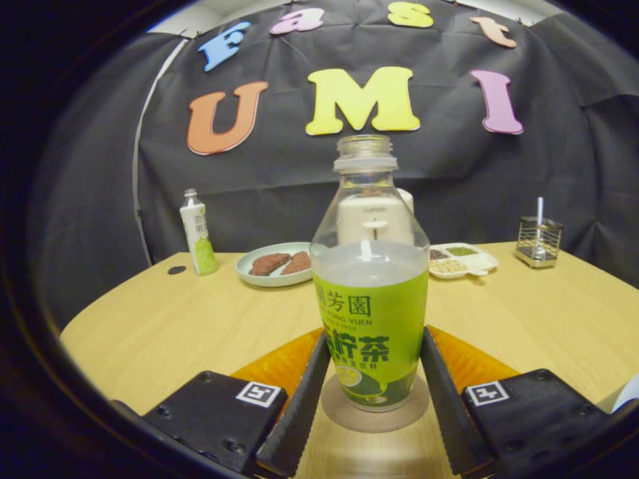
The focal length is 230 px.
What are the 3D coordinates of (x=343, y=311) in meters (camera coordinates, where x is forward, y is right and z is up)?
(0.102, 0.010, -0.038)

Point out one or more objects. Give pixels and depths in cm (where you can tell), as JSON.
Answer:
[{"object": "light wooden table", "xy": [558, 313], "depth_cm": 16.6}, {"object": "white cup", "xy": [638, 387]}, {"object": "green label", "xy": [370, 292], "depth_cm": 9.5}, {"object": "round tan coaster", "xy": [374, 419]}, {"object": "utensil", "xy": [540, 211], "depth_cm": 32.5}, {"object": "small white-and-green bottle", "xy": [198, 234], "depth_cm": 47.0}]

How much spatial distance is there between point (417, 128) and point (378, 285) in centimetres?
65.5

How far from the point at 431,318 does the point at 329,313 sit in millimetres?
210

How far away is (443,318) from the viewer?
246mm

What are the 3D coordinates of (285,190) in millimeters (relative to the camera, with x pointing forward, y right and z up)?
(661, -104, 159)

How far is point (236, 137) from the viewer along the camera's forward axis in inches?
25.56

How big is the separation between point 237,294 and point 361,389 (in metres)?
0.33

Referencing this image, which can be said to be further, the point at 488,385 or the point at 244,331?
the point at 244,331

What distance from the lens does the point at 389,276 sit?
0.10 metres

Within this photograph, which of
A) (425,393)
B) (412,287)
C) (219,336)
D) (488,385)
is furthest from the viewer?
(219,336)

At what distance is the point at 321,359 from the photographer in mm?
115

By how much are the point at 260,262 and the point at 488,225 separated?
65.2 cm

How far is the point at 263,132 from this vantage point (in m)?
0.64

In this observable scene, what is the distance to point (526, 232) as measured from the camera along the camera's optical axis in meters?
0.35

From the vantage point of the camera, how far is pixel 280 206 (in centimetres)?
67.3

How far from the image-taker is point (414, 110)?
0.54m

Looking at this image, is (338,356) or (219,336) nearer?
(338,356)
